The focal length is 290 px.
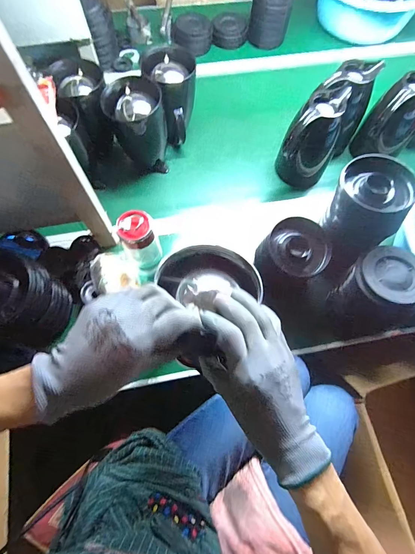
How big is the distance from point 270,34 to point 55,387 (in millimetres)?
1182

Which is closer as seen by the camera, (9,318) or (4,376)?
(4,376)

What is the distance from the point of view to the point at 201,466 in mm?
480

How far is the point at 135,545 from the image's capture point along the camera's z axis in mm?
366

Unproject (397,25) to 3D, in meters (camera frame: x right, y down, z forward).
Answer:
(0.628, -0.829, 0.962)

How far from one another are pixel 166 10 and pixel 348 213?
0.938m

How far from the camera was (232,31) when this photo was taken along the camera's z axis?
978 millimetres

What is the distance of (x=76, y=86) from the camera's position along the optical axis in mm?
679

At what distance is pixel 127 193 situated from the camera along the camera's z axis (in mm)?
763

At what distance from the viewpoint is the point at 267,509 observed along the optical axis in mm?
450

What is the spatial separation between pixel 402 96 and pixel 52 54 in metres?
0.875

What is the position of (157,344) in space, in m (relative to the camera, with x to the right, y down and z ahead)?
(-0.044, 0.060, 0.259)

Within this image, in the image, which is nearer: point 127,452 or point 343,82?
point 127,452

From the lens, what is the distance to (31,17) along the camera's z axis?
2.273 feet

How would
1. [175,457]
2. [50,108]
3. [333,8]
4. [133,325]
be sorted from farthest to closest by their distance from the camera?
[333,8], [175,457], [50,108], [133,325]

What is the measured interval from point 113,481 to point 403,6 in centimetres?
144.9

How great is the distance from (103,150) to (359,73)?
2.045ft

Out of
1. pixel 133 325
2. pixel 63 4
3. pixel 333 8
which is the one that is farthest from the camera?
pixel 333 8

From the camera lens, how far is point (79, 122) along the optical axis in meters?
0.662

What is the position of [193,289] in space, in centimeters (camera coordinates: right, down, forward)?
(-1.8, 1.6, 37.3)

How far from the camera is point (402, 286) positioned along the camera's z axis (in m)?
0.487

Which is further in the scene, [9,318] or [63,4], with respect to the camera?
[63,4]

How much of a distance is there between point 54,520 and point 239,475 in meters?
0.348
